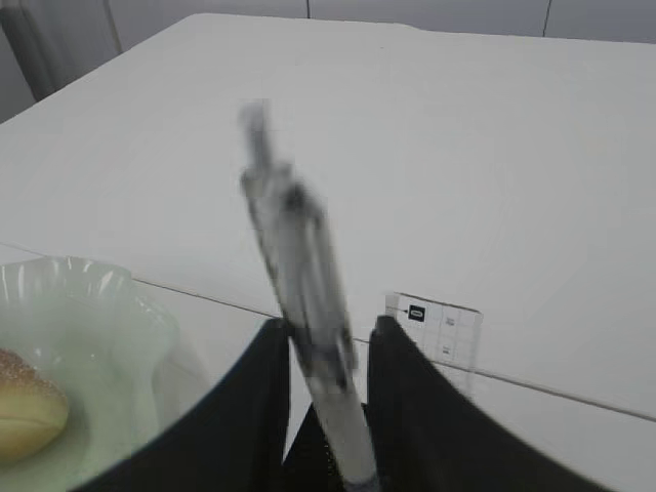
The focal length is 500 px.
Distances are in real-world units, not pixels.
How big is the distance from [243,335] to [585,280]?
24.6 centimetres

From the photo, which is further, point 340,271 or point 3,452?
point 340,271

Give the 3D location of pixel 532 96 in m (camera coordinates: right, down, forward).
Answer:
(0.235, -0.151, 0.588)

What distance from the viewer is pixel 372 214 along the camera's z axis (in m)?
0.442

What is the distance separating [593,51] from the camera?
67.3cm

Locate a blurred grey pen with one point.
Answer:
(297, 278)

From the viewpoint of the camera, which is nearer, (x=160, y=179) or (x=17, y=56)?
(x=160, y=179)

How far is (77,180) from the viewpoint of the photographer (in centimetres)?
52.4

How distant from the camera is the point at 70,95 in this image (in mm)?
704

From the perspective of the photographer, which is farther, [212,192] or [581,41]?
[581,41]

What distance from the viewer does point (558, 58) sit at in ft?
2.182

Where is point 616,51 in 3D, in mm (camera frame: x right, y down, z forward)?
(376, -230, 667)

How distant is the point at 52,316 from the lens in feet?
1.118

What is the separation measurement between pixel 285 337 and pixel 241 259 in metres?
0.308

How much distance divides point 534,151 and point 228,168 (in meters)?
0.308

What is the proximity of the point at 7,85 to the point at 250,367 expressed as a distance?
1.327 m

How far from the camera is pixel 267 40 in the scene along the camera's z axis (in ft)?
2.658

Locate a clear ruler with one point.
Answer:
[437, 328]

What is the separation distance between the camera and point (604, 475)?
0.259m
